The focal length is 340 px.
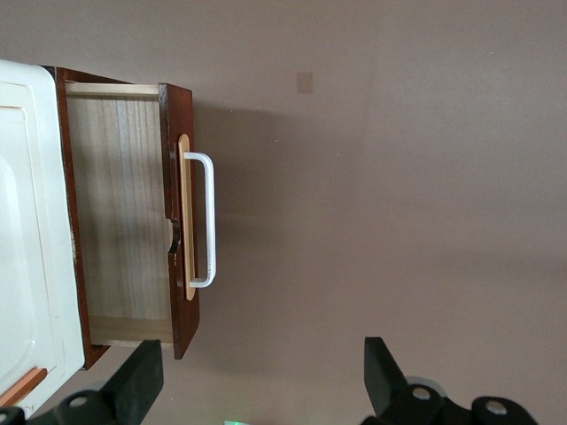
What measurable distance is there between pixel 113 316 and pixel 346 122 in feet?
1.385

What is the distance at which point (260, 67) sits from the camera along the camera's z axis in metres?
0.499

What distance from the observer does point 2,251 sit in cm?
29.3

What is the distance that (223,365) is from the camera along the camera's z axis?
64.9 cm

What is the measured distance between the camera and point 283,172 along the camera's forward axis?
538 millimetres

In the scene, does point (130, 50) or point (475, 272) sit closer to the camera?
point (130, 50)

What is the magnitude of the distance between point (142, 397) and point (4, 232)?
0.260 meters

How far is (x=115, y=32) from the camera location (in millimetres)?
504

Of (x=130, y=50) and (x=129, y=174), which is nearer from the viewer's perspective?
(x=129, y=174)

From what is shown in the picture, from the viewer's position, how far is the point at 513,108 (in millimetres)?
484

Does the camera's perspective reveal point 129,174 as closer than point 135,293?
Yes

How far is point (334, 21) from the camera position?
0.474 meters

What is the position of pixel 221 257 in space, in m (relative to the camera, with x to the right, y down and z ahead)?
(-0.111, 0.068, 0.587)

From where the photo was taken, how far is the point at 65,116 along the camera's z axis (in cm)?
34.9

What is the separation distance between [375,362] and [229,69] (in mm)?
478

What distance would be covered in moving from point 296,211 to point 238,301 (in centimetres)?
19.6

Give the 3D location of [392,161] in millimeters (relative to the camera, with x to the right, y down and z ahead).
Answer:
(162, -84, 519)

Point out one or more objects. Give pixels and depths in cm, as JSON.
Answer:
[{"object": "white handle", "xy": [211, 221], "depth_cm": 41.5}]
